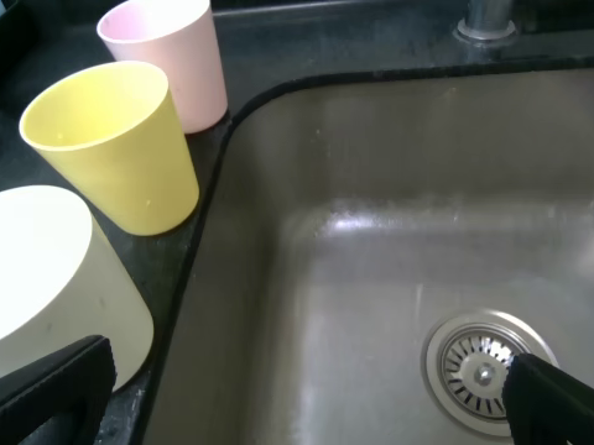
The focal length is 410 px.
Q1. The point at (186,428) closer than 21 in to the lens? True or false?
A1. true

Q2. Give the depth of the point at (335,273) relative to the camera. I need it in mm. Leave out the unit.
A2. 442

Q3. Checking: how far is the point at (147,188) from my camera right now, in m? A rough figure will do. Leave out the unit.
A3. 0.23

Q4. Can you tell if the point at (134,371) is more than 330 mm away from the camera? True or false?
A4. false

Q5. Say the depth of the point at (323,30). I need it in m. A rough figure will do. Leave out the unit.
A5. 0.41

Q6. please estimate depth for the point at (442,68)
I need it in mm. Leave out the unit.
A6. 345

